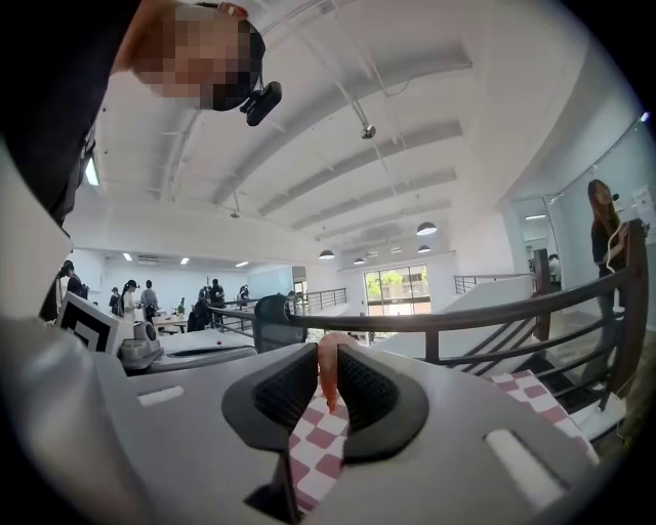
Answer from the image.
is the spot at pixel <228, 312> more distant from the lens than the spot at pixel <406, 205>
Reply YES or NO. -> NO.
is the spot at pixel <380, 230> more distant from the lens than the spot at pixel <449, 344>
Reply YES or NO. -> YES.
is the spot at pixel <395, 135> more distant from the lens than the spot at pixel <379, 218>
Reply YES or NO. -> NO.
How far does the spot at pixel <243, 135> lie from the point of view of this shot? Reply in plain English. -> Roughly 1.85 metres.
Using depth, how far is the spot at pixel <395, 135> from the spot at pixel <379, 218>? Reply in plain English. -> Looks like 3.16 metres.
